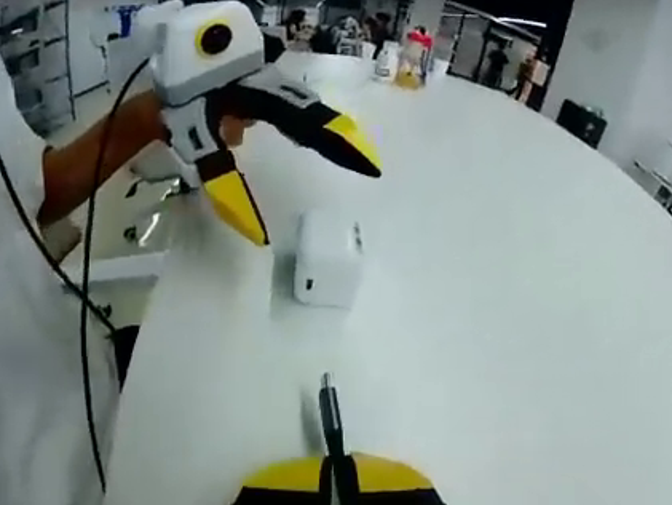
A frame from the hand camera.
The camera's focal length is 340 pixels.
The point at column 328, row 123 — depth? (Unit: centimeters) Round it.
It's 21 cm away.

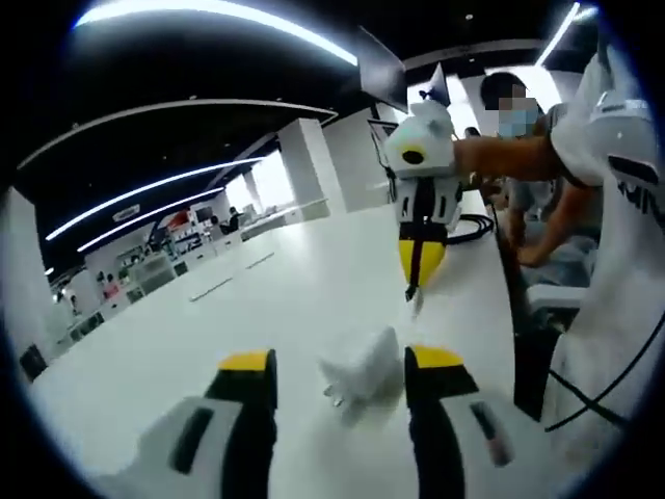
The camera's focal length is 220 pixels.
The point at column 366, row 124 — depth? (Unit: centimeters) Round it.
It's 465 cm away.

